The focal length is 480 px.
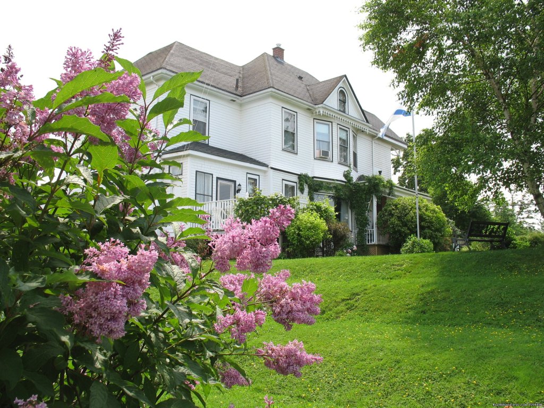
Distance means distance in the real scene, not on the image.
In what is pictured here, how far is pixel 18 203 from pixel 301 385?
19.7ft

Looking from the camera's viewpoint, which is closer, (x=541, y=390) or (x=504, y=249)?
(x=541, y=390)

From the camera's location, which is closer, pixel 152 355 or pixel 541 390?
pixel 152 355

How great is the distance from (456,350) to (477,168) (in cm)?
654

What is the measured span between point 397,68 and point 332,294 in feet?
26.2

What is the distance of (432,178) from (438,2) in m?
5.31

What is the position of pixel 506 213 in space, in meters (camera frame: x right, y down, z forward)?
(27.23, 1.14, 56.00)

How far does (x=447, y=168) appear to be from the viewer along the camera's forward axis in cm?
1401

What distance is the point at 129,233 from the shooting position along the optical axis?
202 centimetres

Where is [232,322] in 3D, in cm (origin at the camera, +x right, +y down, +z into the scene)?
(-22, 65, 265)

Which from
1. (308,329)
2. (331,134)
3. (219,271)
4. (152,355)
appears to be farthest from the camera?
(331,134)

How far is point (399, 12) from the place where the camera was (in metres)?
15.1

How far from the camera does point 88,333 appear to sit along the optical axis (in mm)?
1613

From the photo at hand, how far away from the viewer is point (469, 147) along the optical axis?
1275 centimetres

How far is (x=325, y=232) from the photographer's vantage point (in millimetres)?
19094

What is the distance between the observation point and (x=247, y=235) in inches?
93.9

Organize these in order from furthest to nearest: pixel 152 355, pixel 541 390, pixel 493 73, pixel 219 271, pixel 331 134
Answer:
pixel 331 134 → pixel 493 73 → pixel 541 390 → pixel 219 271 → pixel 152 355

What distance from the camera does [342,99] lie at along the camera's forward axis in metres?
25.5

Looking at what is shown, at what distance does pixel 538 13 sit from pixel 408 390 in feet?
38.4

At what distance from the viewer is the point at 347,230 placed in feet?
68.7

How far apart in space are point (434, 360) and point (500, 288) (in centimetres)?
405

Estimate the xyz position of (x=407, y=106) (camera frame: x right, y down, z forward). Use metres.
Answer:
(4.27, -3.08, 15.23)

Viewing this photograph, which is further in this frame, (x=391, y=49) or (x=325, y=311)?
(x=391, y=49)
